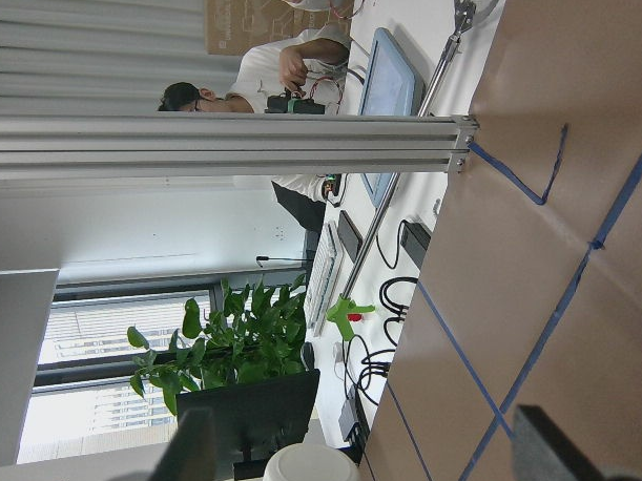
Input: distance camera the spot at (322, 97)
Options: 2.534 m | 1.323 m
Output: 1.323 m
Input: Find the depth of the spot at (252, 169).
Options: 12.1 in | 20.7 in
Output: 20.7 in
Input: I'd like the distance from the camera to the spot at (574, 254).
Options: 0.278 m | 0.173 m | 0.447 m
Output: 0.447 m
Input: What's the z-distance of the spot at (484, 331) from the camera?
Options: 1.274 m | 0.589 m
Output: 0.589 m
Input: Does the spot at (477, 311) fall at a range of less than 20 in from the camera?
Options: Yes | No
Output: No
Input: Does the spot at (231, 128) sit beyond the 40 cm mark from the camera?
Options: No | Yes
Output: Yes
